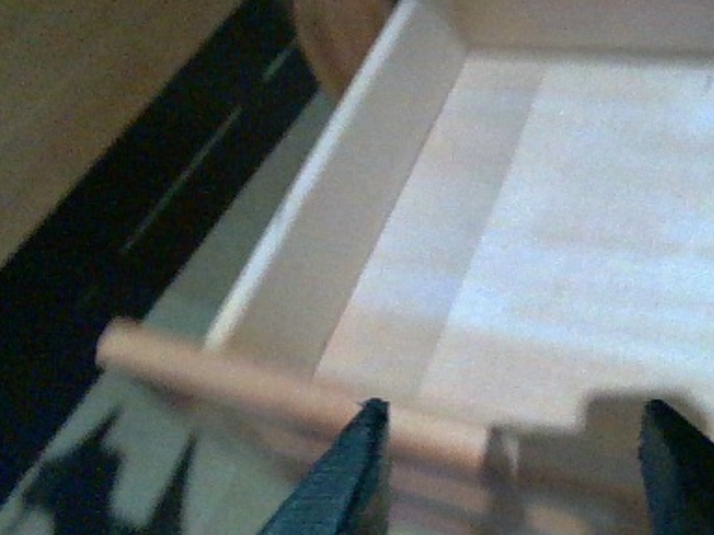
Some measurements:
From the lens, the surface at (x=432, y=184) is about 42 centimeters away.
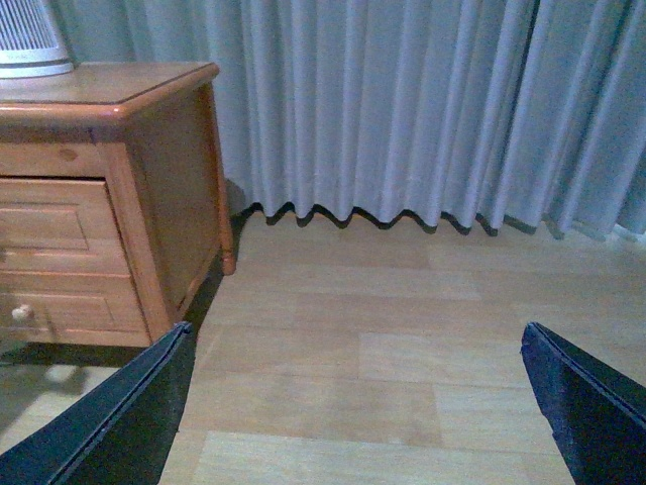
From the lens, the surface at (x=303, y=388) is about 74 centimeters away.
